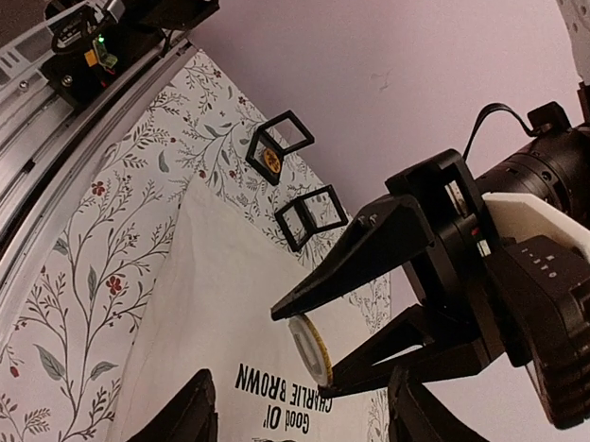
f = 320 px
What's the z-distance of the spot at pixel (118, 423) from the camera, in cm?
20.5

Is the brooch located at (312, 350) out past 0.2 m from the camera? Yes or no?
No

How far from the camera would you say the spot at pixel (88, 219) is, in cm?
25.1

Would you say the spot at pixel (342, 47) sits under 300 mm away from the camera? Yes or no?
No

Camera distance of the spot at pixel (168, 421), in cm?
6.3

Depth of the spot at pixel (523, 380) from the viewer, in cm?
48.2

